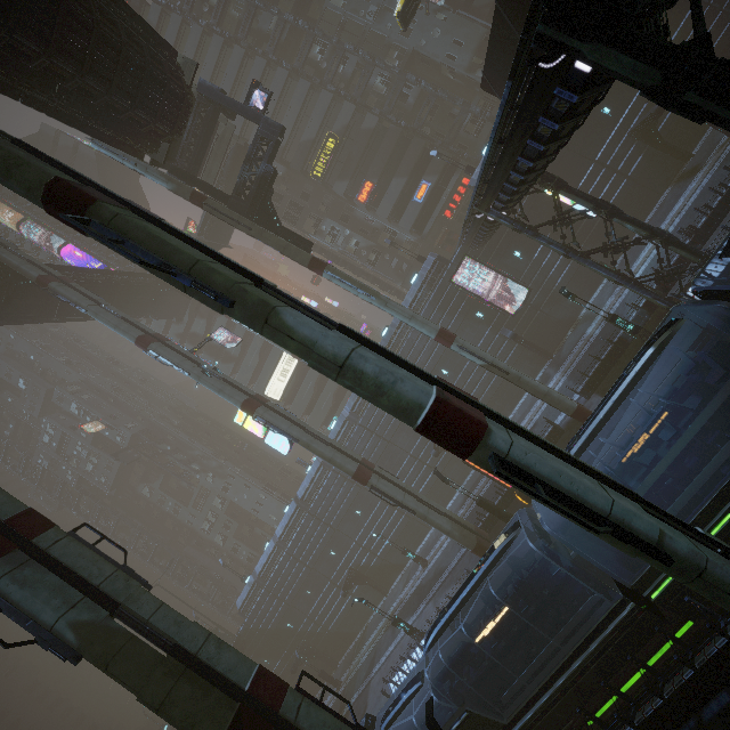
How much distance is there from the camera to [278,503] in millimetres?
57375

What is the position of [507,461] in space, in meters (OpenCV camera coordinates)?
(2.53, 1.72, 6.50)

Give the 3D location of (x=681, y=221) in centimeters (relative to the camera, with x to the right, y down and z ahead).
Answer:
(2076, -939, 2394)

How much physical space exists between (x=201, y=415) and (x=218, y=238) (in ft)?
118

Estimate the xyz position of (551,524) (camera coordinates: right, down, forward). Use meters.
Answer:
(5.97, 5.09, 11.68)

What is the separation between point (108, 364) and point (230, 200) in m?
59.0

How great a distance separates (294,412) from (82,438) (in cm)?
3710

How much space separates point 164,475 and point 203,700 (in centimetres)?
5973

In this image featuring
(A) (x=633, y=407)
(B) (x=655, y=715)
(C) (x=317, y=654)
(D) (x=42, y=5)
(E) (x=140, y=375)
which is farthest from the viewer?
(E) (x=140, y=375)

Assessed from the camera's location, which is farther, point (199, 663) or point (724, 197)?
point (724, 197)

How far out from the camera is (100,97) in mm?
15938

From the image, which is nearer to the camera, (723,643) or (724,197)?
(723,643)

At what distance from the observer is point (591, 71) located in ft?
25.4

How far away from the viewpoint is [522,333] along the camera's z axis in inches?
1297

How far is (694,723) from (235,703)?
1203cm

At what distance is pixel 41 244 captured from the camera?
5328cm

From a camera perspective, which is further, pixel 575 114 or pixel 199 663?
pixel 199 663

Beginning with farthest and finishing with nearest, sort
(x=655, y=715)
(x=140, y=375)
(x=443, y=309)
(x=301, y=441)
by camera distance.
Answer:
(x=140, y=375) → (x=443, y=309) → (x=301, y=441) → (x=655, y=715)

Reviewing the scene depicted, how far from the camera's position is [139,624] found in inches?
415

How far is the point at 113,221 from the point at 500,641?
53.6 feet

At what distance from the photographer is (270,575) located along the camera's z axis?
1697 inches

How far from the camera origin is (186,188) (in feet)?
76.9

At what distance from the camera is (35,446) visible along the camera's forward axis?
65.4 meters
